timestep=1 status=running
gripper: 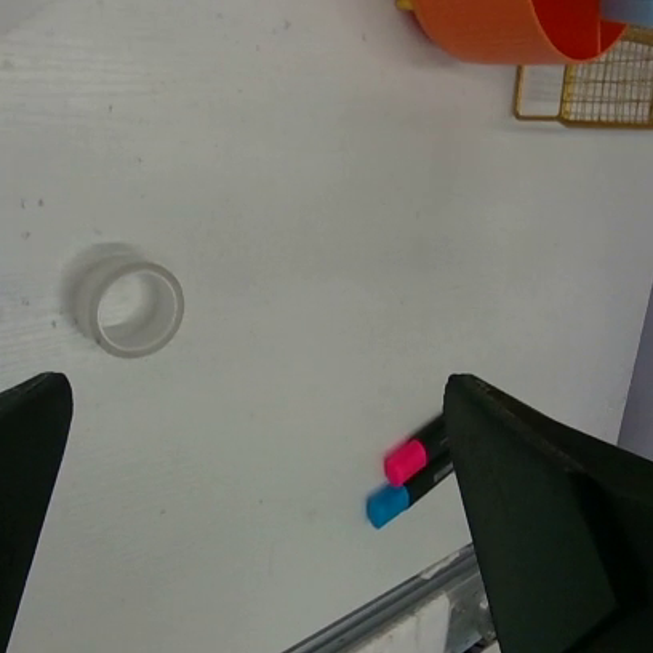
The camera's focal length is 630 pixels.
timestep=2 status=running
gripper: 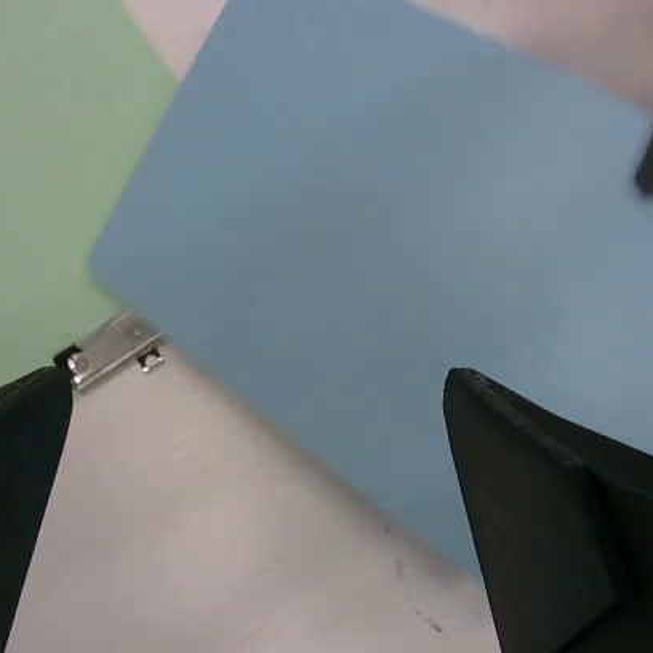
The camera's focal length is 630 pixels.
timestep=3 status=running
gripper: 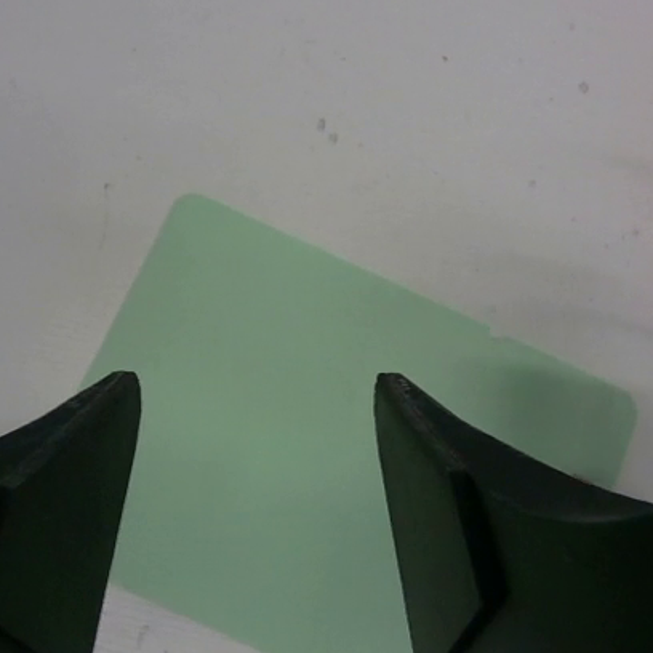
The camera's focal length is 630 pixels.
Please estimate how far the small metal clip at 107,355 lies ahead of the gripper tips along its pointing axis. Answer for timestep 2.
About 0.135 meters, forward only.

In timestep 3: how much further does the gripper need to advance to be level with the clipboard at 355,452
Estimated 0.084 meters.

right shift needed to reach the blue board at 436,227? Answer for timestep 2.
Yes.

